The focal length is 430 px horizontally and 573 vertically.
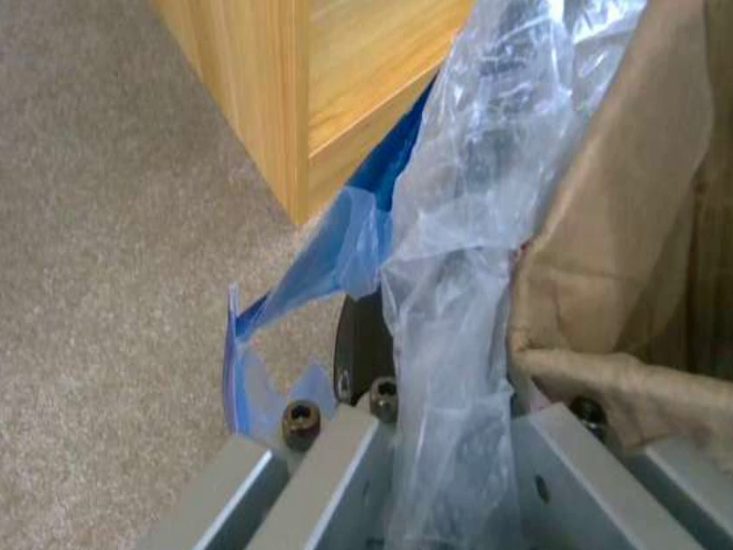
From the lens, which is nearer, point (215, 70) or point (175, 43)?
point (215, 70)

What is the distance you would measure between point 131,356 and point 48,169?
0.212m

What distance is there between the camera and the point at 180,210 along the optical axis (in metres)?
0.508

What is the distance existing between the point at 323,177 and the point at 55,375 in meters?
0.313

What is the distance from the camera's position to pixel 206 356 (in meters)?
0.453

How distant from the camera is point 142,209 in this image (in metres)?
0.502

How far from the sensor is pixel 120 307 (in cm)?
45.9

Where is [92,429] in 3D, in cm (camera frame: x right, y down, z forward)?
(-26.5, 11.3, 41.3)

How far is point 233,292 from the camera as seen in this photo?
47.6 cm

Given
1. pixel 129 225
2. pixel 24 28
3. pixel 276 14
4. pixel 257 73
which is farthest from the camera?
pixel 24 28

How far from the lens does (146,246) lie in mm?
486

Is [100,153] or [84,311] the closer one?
[84,311]

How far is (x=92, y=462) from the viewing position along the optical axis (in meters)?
0.403

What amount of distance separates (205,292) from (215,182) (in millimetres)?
110

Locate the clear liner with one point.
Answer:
(468, 261)

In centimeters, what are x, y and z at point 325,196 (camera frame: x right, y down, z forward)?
(-4.9, -7.1, 52.0)

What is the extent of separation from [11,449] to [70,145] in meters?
0.269

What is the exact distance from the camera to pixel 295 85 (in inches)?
14.80
